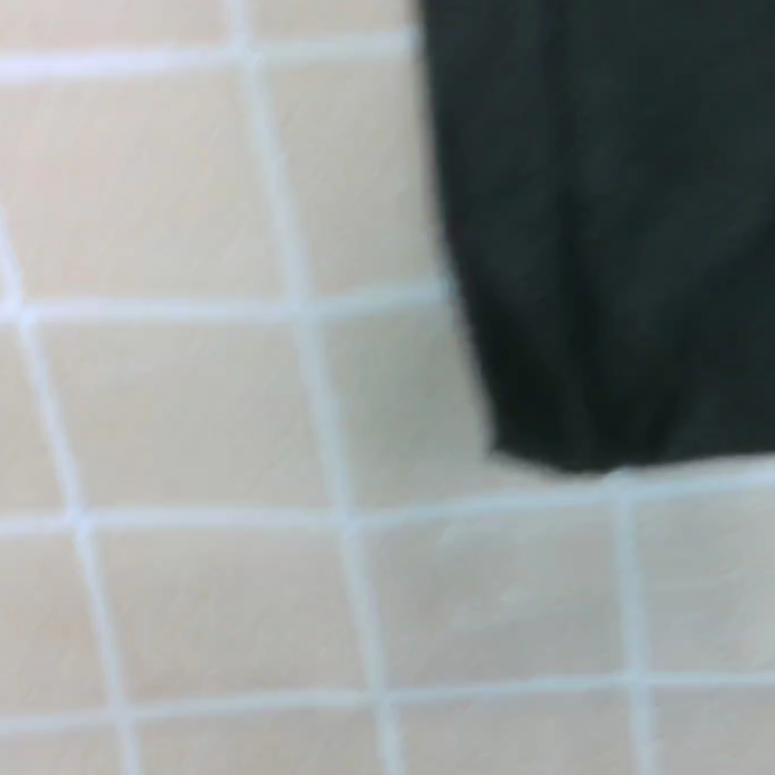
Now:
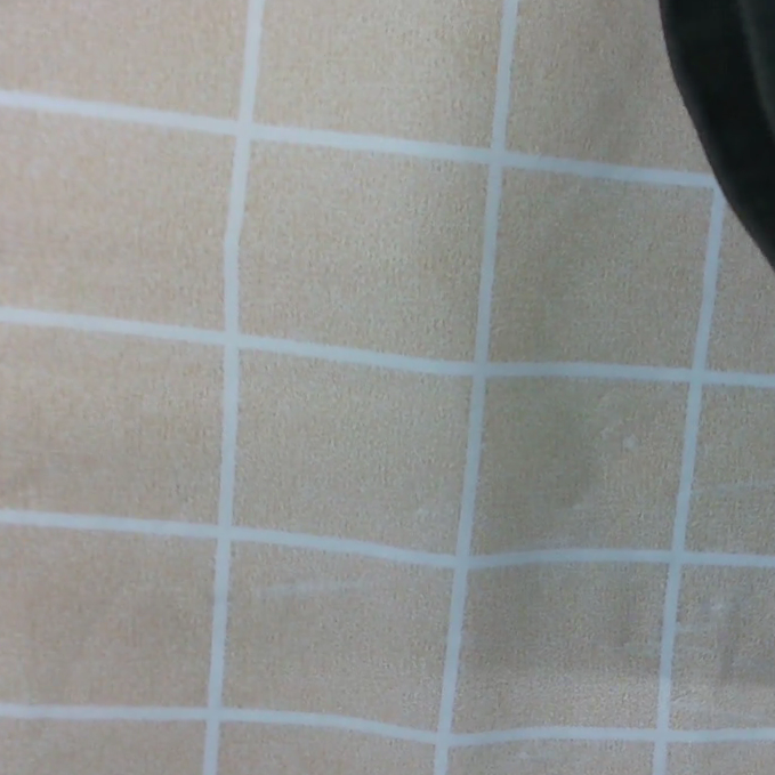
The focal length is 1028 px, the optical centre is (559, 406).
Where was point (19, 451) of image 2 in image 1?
out of view
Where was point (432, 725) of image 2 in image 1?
[321, 516]
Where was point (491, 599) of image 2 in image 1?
[357, 355]
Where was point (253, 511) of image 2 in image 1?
[38, 279]
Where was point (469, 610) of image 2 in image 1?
[333, 371]
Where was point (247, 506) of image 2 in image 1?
[28, 273]
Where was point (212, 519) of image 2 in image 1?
out of view
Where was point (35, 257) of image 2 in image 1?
out of view
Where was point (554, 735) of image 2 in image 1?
[473, 513]
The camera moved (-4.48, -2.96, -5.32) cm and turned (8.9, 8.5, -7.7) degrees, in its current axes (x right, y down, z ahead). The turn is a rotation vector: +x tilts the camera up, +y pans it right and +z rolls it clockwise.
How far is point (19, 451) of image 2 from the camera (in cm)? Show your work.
Same point in image 1: out of view, so can't triangulate
Depth by eye ≈ 20.2 cm
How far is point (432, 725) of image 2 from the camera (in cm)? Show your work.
Same point in image 1: (321, 516)
Lens distortion: small
Corrected for the turn = (321, 516) rotated by (-8.9, -8.5, 7.7) degrees = (119, 644)
Shift in x = 119 − 432 = -313 px
Pixels from centre = 119 − 559 = -440 px
Depth = (focal length × move right − pixels from centre × move ahead) / shift = (1028 × (-4.48) − (-440) × (-5.32)) / (-313) = (-4605.44 − 2340.8) / (-313) = -6946.24 / (-313) = 22.2 cm
